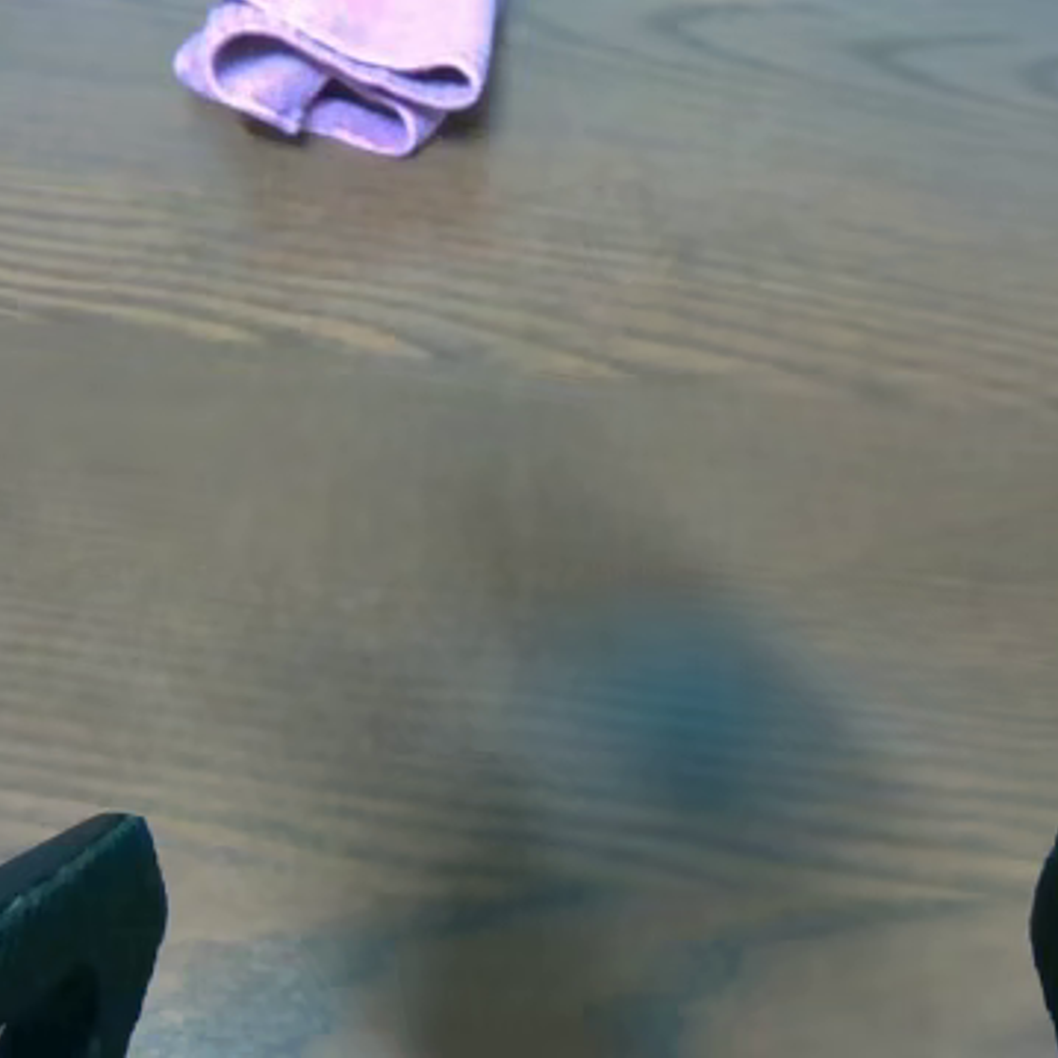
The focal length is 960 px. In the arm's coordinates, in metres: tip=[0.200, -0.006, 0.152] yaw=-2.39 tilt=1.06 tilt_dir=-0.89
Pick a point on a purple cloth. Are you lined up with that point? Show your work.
Purple cloth: pixel (352, 69)
Spot straight below the gripper: (500, 1050)
Error right in the image ~ -0.079 m
Error up in the image ~ 0.330 m
Image right, in the arm's axes = (cos(yaw), sin(yaw)) = (cos(-2.39), sin(-2.39)) = (-0.731, -0.683)
Image up, in the arm's axes = (-sin(yaw), cos(yaw)) = (0.683, -0.731)
Move = error right * image right + error up * image up = -0.079 * (-0.731, -0.683) + 0.330 * (0.683, -0.731) = (0.283, -0.187) m
Goal = tip + move = (0.200, -0.006) + (0.283, -0.187) = (0.483, -0.193) m
Distance to move = sqrt(0.283**2 + (-0.187)**2) = 0.339 m
Lined up (within 0.02 m)? 0.339 >= 0.02, so no
